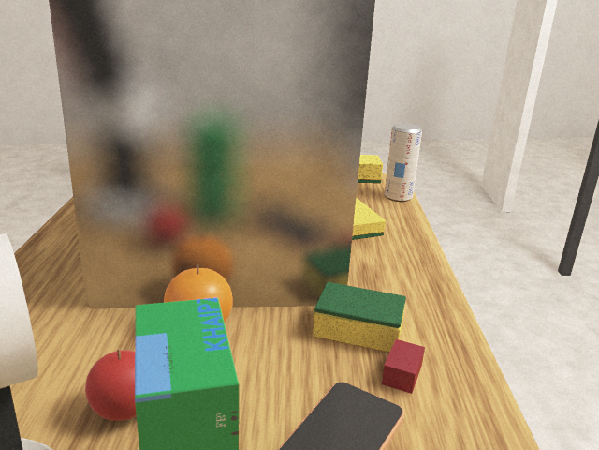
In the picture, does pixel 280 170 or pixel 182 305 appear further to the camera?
pixel 280 170

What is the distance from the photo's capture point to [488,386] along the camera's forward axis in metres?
0.57

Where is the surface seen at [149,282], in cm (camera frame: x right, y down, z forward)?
(-17.6, 6.7, 65.8)

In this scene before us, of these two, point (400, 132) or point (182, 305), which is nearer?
point (182, 305)

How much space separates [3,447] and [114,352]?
0.15 m

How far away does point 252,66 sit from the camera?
0.57 meters

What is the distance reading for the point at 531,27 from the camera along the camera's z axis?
2.42 metres

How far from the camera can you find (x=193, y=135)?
59.1 centimetres

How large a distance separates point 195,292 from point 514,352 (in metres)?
1.33

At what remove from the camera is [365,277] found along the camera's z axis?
0.77m

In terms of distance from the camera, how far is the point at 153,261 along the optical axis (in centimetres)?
64.7

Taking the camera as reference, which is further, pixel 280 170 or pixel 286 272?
pixel 286 272

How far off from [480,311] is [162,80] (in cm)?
154.1

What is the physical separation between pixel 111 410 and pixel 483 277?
5.888ft

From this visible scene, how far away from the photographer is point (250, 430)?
502mm

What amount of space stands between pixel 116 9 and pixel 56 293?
0.35 m

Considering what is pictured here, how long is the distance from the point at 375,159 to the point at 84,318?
0.66 m

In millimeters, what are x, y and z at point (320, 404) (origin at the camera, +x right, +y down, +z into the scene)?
(20, 167, 525)

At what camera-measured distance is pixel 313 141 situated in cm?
60.7

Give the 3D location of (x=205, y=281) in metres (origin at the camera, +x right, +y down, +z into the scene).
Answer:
(-0.101, 0.061, 0.603)

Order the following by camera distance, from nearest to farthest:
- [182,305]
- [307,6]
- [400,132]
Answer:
[182,305] → [307,6] → [400,132]

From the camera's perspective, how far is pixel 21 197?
2.53 meters

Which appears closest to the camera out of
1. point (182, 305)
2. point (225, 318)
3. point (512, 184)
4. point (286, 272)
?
point (182, 305)
